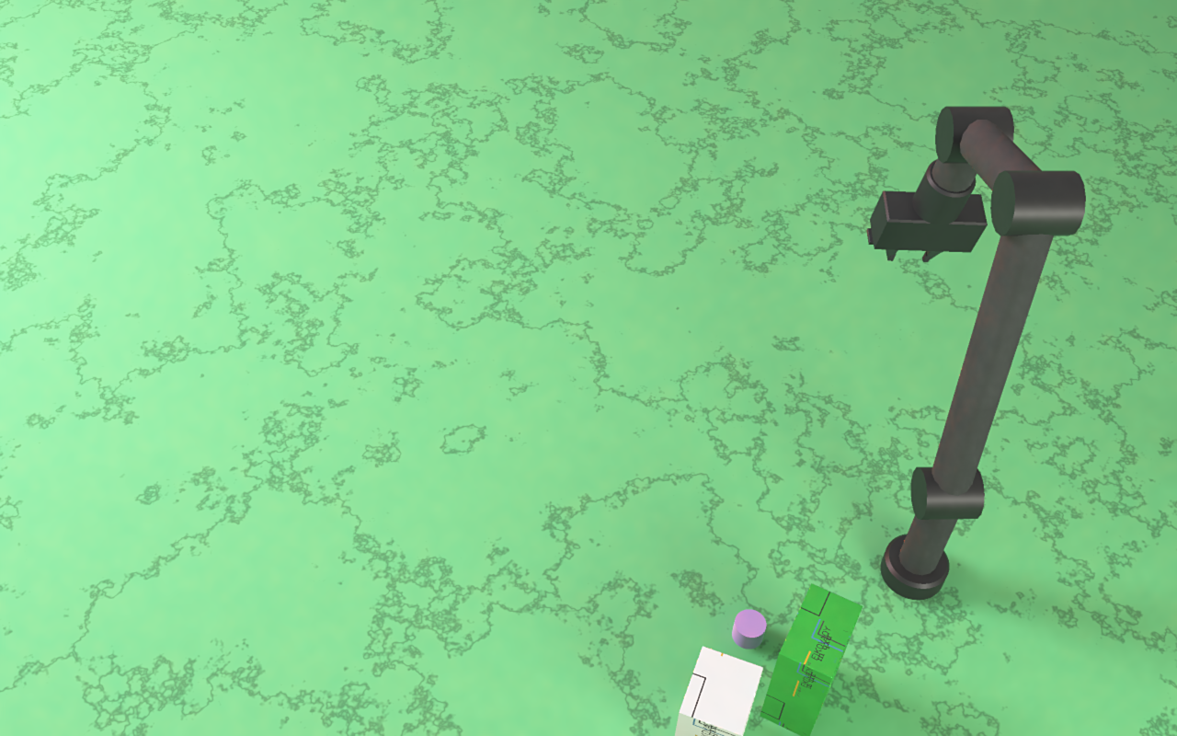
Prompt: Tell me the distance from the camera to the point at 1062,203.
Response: 1.09 m

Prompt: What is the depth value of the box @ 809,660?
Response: 1.25 m

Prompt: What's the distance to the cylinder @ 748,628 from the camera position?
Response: 1.41 m

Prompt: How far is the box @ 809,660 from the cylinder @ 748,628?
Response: 0.16 m

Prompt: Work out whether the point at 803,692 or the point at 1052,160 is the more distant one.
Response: the point at 1052,160

